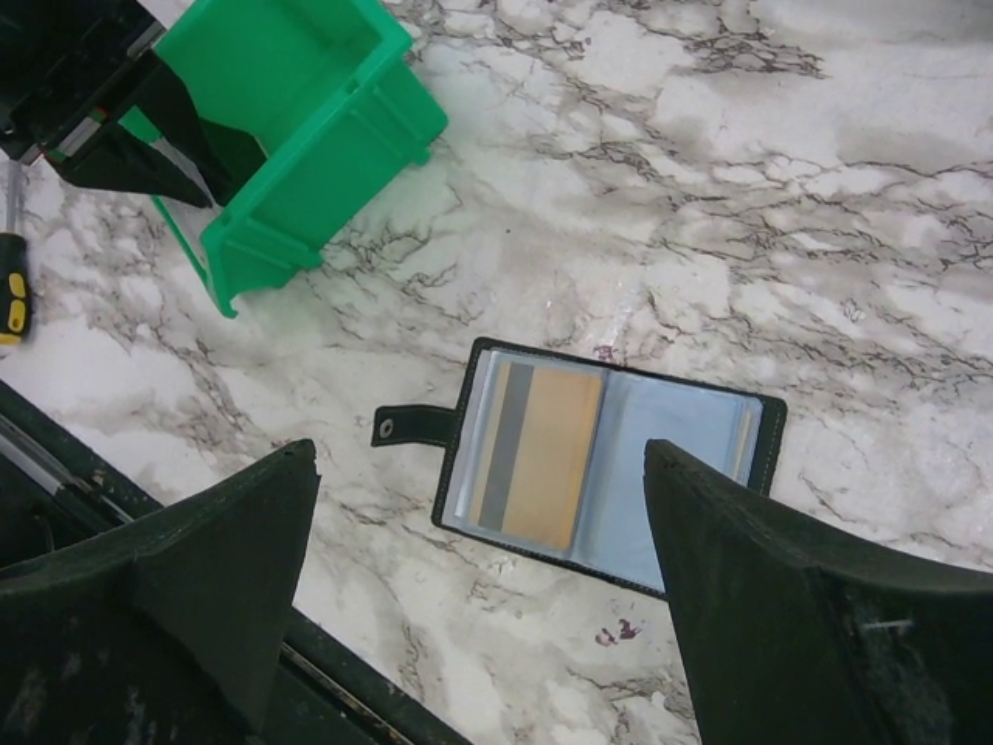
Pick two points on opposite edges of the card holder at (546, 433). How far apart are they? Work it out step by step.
Physical size ≈ 10.0 cm
Opposite edges: (550, 560), (592, 361)
Apparent size = √((592 - 550)² + (560 - 361)²) = 203 px
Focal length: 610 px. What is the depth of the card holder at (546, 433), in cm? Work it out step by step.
Distance from the camera = focal length × physical size / apparent size = 610 × 10.0 / 203 = 30.0 cm
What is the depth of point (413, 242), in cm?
35.1
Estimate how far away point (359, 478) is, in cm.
34.5
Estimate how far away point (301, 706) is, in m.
0.341
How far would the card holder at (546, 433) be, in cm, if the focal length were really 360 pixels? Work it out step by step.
Distance from the camera = focal length × physical size / apparent size = 360 × 10.0 / 203 = 17.7 cm
